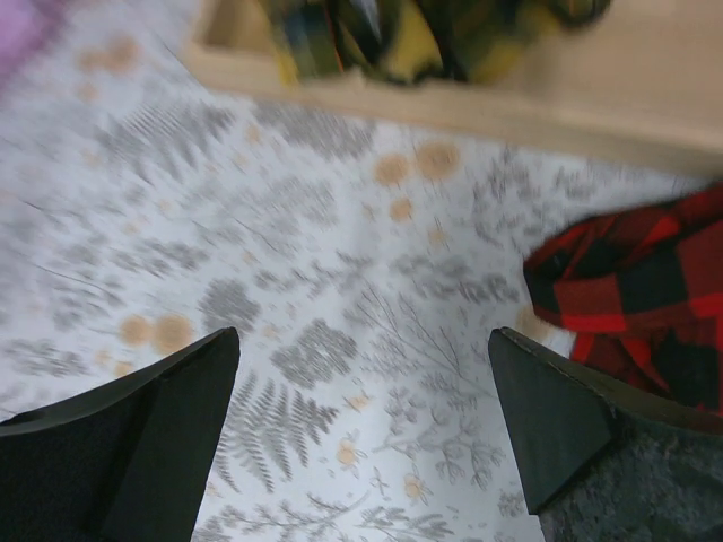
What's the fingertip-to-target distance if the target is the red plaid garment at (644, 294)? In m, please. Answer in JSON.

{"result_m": 0.213}

